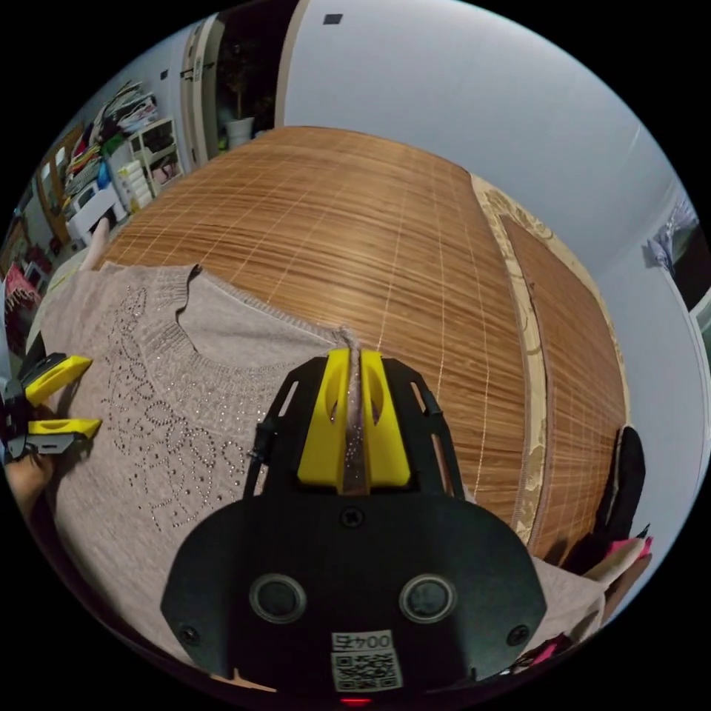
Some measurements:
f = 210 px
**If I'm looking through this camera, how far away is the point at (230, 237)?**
23.1 cm.

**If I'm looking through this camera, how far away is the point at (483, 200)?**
46.9 cm.

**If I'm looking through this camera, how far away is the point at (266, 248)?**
23.2 cm.

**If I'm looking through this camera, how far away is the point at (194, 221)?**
23.4 cm.

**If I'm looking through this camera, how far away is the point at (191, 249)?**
21.4 cm.

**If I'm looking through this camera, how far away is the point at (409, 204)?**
33.7 cm.

